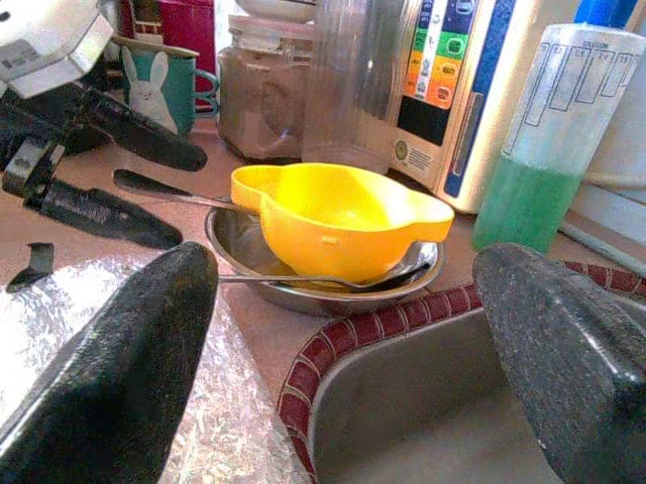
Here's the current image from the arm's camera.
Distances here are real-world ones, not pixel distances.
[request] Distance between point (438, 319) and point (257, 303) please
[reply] 4.8 in.
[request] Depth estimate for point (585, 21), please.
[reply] 10.2 in.
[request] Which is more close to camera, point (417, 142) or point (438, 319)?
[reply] Point (438, 319).
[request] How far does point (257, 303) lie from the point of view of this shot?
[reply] 9.6 in.
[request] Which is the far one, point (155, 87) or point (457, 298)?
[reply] Point (155, 87).
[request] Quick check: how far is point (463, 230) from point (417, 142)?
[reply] 3.8 in.
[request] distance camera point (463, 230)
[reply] 14.3 in.
